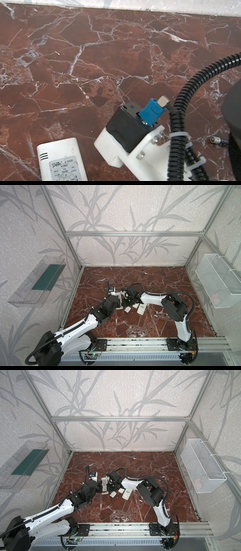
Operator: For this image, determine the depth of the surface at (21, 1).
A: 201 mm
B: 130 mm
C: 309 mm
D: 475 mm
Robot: D: 475 mm
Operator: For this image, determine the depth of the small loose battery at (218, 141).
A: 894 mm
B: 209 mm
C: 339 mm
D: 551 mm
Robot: C: 339 mm
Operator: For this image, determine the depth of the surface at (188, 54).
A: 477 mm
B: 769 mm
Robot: A: 477 mm
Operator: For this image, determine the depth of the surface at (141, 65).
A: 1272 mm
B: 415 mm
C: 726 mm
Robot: B: 415 mm
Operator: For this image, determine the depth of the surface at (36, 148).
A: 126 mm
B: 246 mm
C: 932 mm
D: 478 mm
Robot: B: 246 mm
